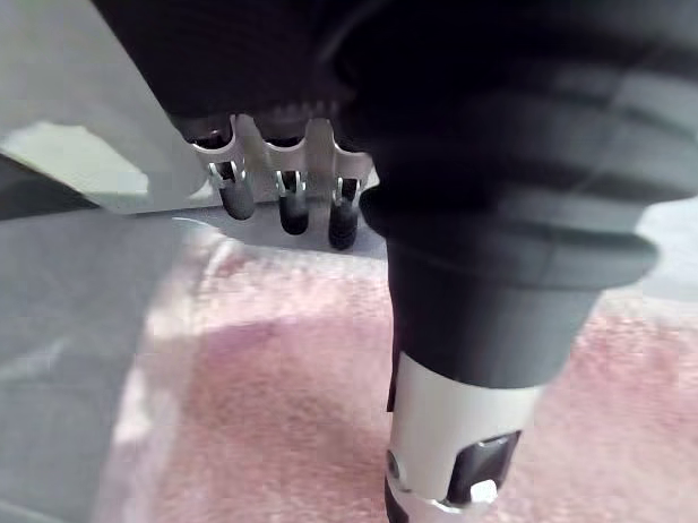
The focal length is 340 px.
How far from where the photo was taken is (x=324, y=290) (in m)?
0.14

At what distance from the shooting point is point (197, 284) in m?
0.16

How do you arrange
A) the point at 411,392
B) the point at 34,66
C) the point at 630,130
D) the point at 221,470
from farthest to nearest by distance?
the point at 221,470 → the point at 34,66 → the point at 411,392 → the point at 630,130

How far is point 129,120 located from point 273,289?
0.08m

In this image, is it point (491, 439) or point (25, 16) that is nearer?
point (491, 439)

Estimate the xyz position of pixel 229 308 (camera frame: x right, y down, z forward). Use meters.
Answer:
(-0.053, 0.021, 0.151)

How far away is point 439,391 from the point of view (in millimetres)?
62

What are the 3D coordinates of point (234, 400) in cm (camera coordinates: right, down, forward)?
(-4.6, 5.6, 13.8)

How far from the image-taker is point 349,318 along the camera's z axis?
5.46 inches

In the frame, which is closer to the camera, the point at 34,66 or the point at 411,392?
the point at 411,392

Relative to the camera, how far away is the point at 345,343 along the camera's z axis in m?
0.14

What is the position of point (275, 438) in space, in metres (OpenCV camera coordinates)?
(-0.028, 0.068, 0.129)

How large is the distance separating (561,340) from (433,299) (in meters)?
0.02

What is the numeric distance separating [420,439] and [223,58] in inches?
3.34

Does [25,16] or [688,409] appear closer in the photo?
[25,16]

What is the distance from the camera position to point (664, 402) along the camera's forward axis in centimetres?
11.5

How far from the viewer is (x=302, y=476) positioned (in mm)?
123

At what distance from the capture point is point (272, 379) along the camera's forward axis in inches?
5.40

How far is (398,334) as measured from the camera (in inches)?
2.74

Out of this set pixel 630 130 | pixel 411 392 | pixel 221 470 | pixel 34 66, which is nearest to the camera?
pixel 630 130

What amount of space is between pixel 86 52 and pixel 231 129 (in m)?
0.04

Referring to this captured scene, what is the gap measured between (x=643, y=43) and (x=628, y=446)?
134 mm

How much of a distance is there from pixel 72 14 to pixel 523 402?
0.13 metres
